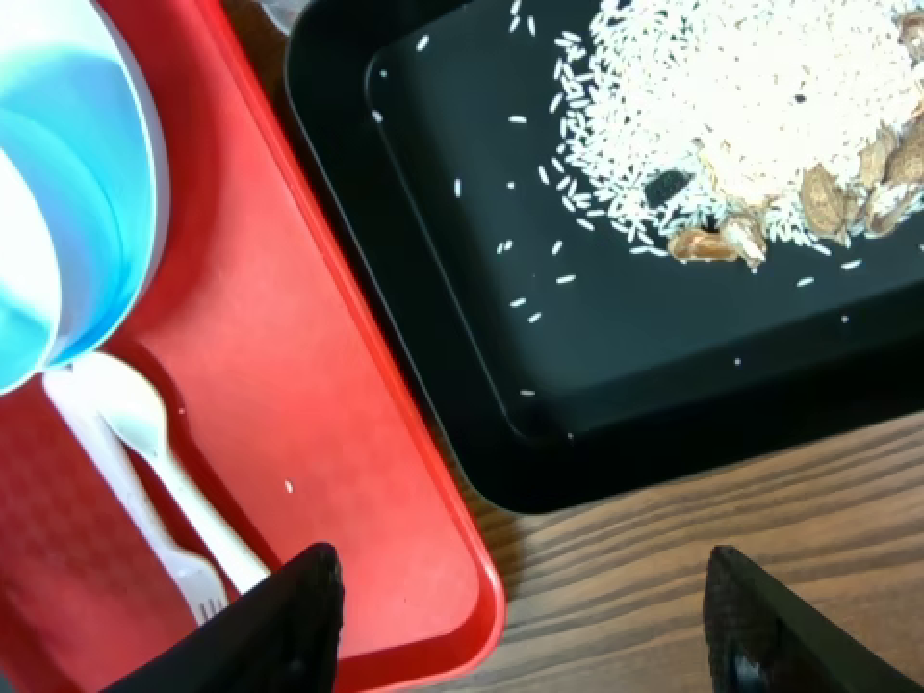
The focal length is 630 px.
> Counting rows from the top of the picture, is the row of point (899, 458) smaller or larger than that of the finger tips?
The row number is smaller for point (899, 458).
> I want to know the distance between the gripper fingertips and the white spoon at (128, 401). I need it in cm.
25.5 cm from the fingertips.
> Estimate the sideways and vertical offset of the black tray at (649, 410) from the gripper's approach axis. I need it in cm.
The gripper should go 5.0 cm to the right and 5.6 cm down.
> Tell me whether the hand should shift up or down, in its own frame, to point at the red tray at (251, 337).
In the gripper's frame, the vertical direction toward the red tray at (251, 337) is down.
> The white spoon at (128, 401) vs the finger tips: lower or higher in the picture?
The white spoon at (128, 401) is higher in the picture.
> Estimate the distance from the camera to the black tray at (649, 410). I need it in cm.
Around 24.9 cm.
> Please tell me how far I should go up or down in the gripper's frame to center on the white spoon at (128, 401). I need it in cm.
You'd move 6.7 cm down.
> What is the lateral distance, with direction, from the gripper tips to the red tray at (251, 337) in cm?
Estimate: 11.8 cm to the left.
